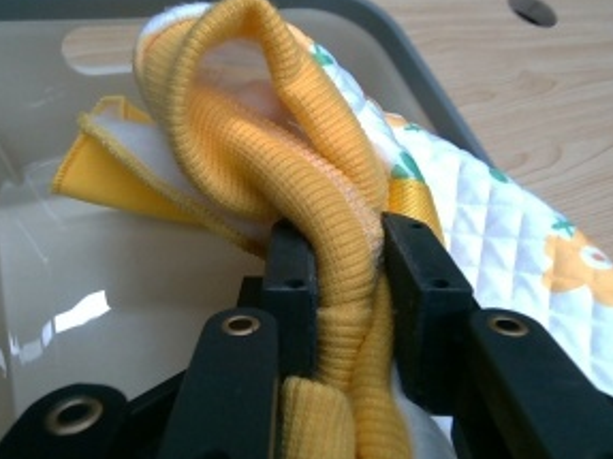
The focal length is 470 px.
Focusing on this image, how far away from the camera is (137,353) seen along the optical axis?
196 mm

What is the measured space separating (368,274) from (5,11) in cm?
16.5

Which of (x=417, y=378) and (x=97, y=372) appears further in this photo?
(x=97, y=372)

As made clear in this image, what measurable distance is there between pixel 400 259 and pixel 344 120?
31mm

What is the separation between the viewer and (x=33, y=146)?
0.699ft

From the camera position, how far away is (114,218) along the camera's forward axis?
22.2 cm

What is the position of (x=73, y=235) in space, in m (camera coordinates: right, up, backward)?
(-0.108, -0.003, -0.214)

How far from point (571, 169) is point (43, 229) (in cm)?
32.8

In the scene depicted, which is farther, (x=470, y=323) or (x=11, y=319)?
(x=11, y=319)

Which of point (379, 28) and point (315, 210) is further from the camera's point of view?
point (379, 28)

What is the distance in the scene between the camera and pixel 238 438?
5.1 centimetres

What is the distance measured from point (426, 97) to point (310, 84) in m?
0.12

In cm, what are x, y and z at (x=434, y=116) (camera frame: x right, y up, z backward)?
(5.3, 4.7, -19.2)

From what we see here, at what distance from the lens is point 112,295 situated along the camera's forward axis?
20.5 centimetres

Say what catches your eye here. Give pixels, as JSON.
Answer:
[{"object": "yellow ribbed band", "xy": [319, 197]}]

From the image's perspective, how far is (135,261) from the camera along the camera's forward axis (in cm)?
21.5

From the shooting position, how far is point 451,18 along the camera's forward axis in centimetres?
38.5

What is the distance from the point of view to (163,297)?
210 millimetres
